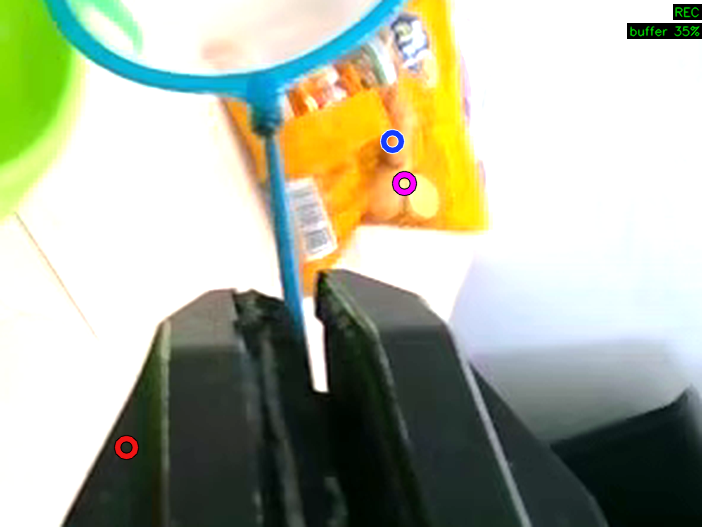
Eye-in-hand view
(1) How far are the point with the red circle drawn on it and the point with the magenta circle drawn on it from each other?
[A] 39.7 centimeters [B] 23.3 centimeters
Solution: A
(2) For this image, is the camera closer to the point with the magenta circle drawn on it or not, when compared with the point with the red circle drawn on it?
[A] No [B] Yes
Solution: A
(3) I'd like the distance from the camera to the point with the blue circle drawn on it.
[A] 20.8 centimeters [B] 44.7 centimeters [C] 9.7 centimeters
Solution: B
